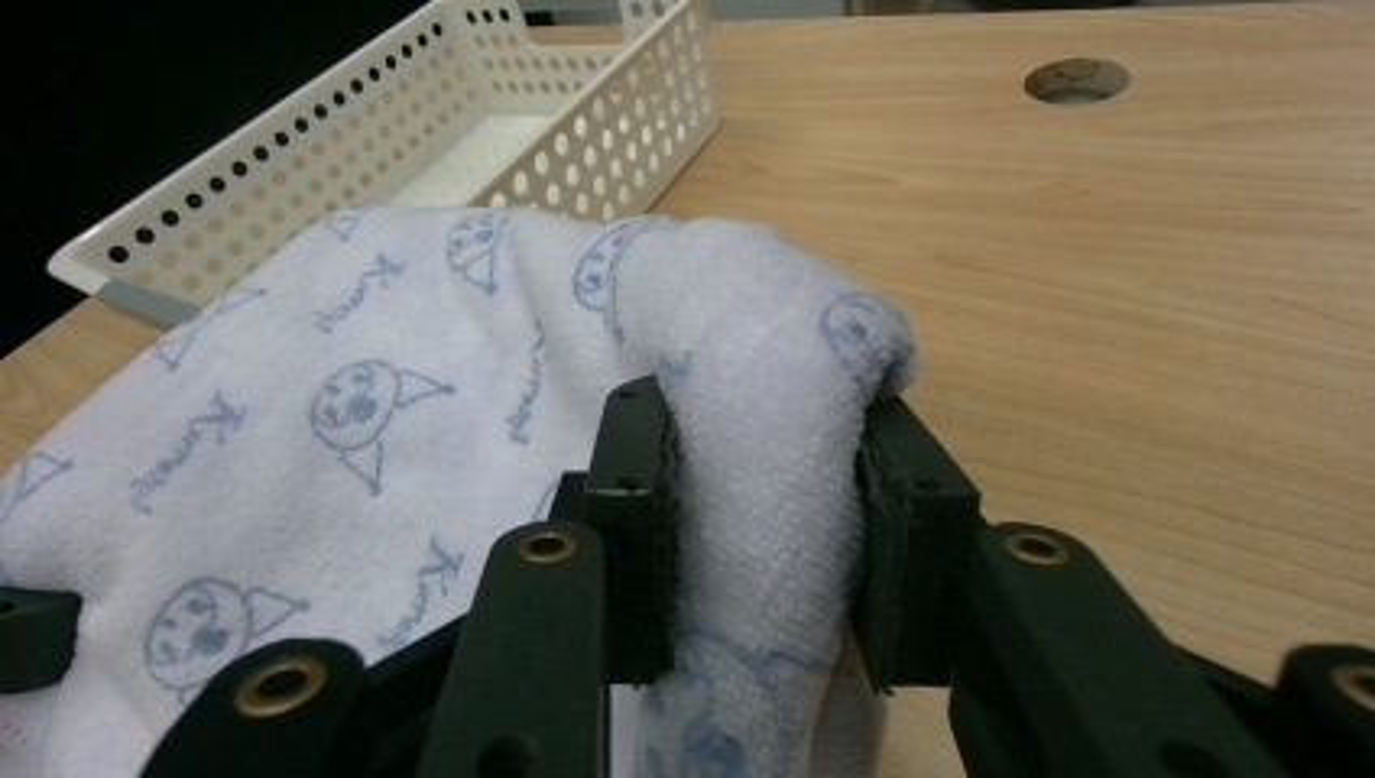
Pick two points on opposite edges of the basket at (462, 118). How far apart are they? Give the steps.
Physical span ≈ 30.1 cm
Edge pixels: (127, 205), (707, 66)
Apparent span = sqrt((707 - 127)^2 + (205 - 66)^2) = 596 px
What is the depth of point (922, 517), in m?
0.07
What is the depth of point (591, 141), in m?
0.32
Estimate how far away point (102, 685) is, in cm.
12.9
